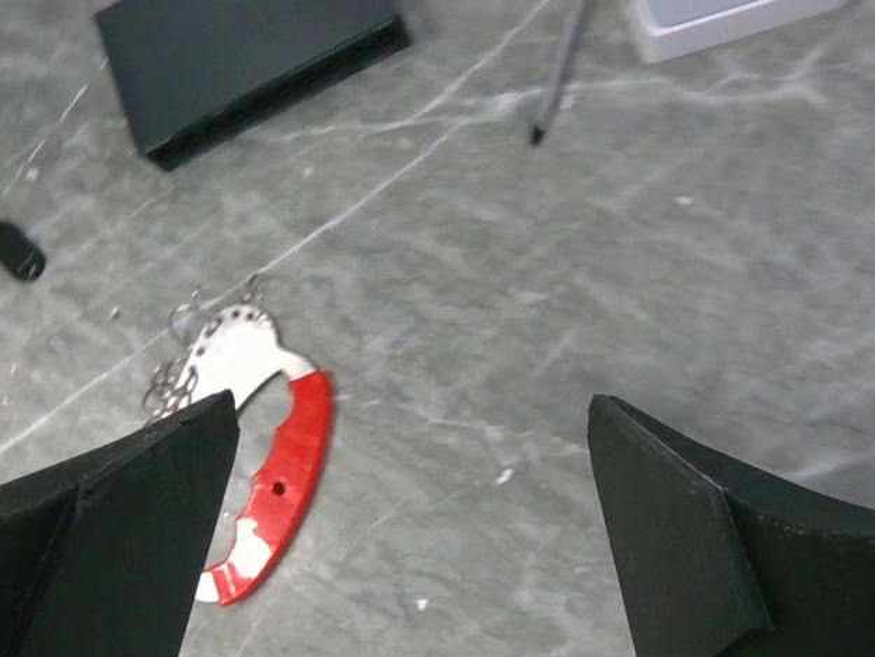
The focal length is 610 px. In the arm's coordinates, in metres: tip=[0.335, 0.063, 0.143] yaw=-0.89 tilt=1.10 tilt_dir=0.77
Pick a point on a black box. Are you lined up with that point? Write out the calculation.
Black box: at (217, 62)
Spot straight below the gripper: (481, 437)
Gap right in the picture ≈ -0.135 m
Gap up in the picture ≈ 0.198 m
Picture right, in the arm's axes = (cos(yaw), sin(yaw)) = (cos(-0.89), sin(-0.89)) = (0.629, -0.777)
Picture up, in the arm's axes = (-sin(yaw), cos(yaw)) = (0.777, 0.629)
Move = gap right · picture right + gap up · picture up = -0.135 · (0.629, -0.777) + 0.198 · (0.777, 0.629) = (0.069, 0.229) m
New position = tip + move = (0.335, 0.063) + (0.069, 0.229) = (0.404, 0.292) m
Distance to move = √(0.069² + 0.229²) = 0.239 m
Lined up (within 0.02 m)? 0.239 ≥ 0.02, so no
